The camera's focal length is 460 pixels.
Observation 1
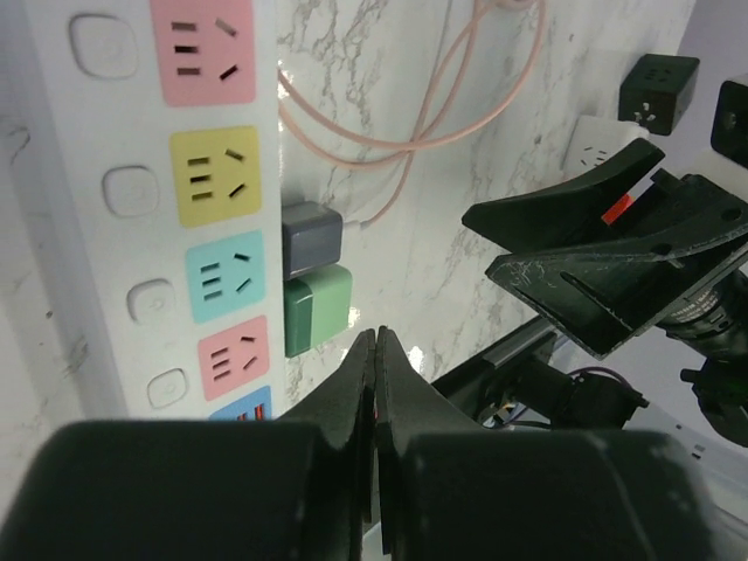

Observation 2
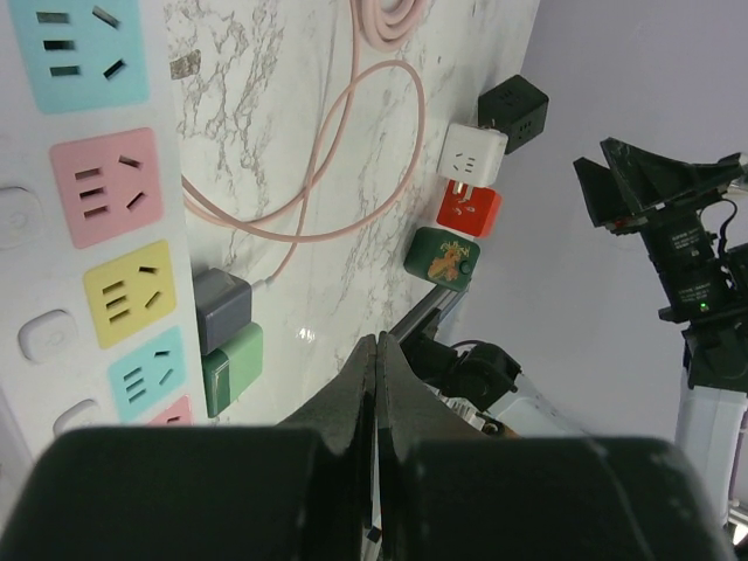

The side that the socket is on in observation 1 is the left.
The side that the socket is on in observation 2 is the left.
